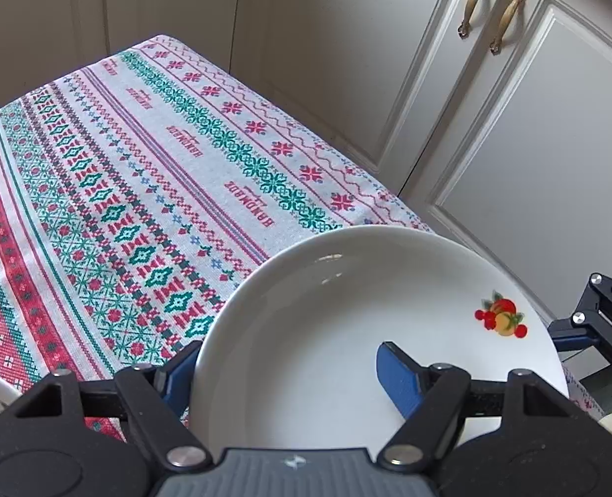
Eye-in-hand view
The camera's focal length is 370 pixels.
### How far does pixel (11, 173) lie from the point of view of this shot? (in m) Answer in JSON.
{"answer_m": 0.197}

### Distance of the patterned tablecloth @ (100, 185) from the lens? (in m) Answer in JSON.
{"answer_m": 0.207}

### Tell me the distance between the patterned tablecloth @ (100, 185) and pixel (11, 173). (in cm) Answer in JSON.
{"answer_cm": 8.2}

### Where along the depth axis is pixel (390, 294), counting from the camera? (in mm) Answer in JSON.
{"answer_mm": 177}

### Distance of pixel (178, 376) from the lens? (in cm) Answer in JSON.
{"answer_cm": 11.1}

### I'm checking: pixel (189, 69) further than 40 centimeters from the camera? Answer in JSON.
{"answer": false}

